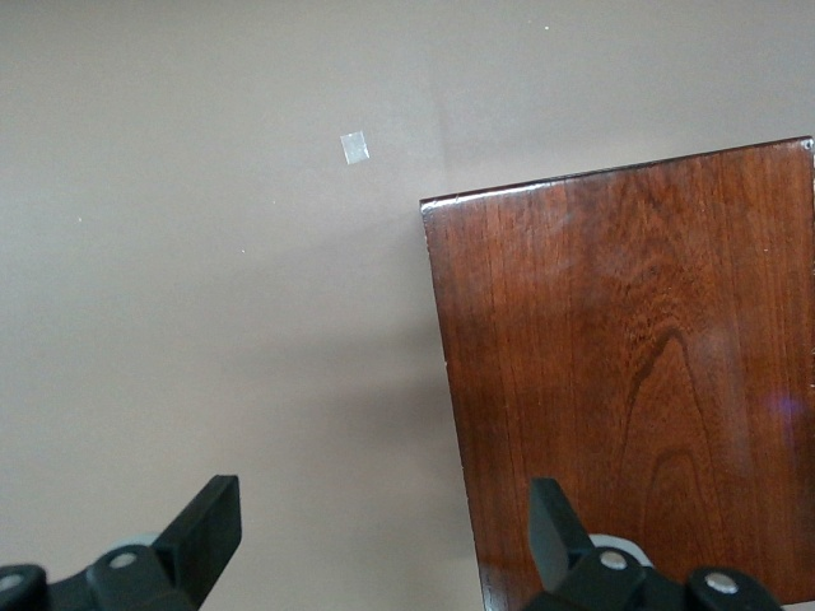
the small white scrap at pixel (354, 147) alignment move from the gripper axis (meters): 0.050 left, 0.203 up
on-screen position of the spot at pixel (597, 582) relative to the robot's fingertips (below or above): below
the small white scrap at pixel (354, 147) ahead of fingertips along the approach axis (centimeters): 37.4
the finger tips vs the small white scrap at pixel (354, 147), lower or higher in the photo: lower
